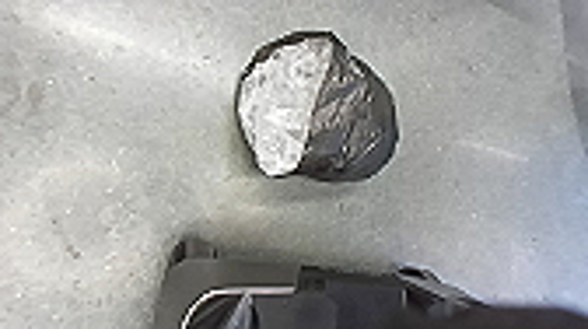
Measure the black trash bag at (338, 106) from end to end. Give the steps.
Physical span ≈ 32.6 cm
Opposite edges: (239, 106), (393, 106)
Span in the image = 393 - 239 = 154 px
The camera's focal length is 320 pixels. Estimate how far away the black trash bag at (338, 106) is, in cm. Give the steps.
Distance = focal length · physical span / span in the image = 320 · 32.6 / 154 = 67.7 cm
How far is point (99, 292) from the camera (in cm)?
62.9
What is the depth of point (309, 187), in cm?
80.1
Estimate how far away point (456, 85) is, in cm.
106.5
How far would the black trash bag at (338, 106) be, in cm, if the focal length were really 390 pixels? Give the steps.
Distance = focal length · physical span / span in the image = 390 · 32.6 / 154 = 82.6 cm
